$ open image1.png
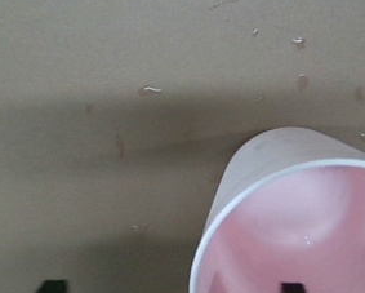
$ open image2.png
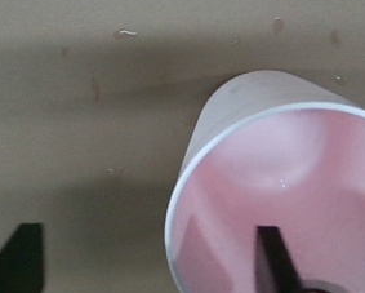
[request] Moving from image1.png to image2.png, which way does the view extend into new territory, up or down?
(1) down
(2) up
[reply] (1) down
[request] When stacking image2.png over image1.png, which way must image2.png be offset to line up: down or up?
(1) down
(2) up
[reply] (1) down
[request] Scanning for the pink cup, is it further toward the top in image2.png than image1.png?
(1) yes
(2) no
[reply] (1) yes
